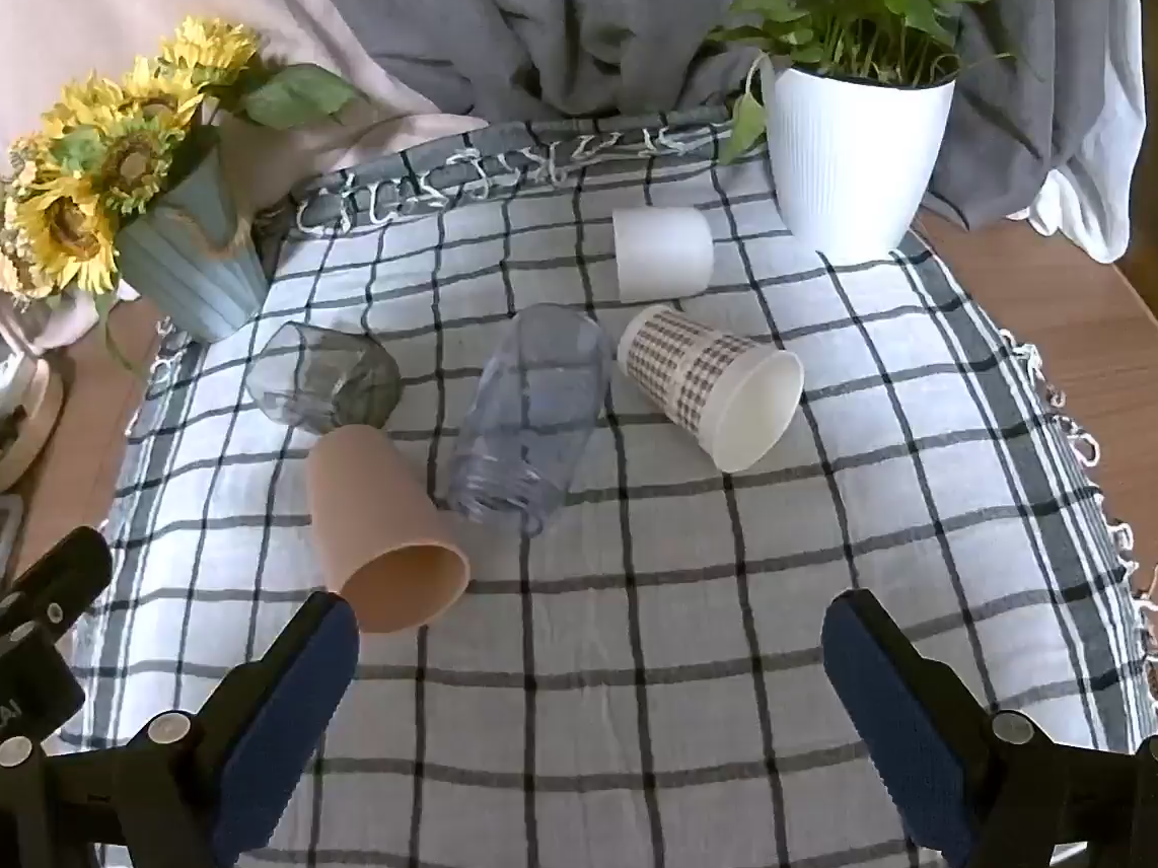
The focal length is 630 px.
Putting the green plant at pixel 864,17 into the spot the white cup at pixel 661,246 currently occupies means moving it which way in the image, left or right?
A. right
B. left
B. left
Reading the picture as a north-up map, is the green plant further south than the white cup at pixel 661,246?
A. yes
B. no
B. no
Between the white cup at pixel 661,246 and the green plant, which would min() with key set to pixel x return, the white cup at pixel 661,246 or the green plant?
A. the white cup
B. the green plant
A. the white cup
